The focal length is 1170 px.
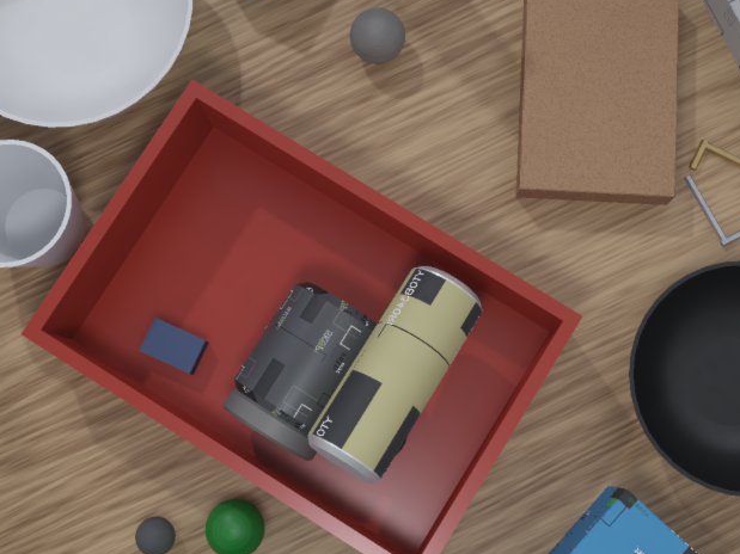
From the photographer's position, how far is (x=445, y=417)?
2.666ft

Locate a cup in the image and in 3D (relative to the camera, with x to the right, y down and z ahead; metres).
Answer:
(12, 207), at (-0.255, -0.050, 0.842)

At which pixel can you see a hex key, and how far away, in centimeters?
(729, 158), 83.1 centimeters

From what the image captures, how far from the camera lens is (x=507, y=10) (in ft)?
2.812

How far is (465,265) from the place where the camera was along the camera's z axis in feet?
2.525

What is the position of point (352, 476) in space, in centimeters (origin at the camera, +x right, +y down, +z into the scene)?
(-1.2, 13.8, 80.9)

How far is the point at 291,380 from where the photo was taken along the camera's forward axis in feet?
2.441

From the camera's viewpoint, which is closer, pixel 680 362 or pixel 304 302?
pixel 304 302

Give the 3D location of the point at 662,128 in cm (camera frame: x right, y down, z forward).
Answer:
(20.4, -10.4, 81.1)

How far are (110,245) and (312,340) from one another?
15.6 centimetres

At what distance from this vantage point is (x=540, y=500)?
806mm

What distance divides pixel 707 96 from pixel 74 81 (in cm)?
45.9

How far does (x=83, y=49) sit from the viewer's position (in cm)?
85.8

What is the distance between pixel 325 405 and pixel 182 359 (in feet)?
0.389

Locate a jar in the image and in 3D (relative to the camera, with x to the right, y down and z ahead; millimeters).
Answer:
(298, 367), at (-45, 57, 745)

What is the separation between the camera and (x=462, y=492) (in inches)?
28.91

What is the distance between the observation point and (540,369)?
0.744 m

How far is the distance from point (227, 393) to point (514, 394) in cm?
19.9

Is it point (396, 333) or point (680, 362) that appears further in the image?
point (680, 362)
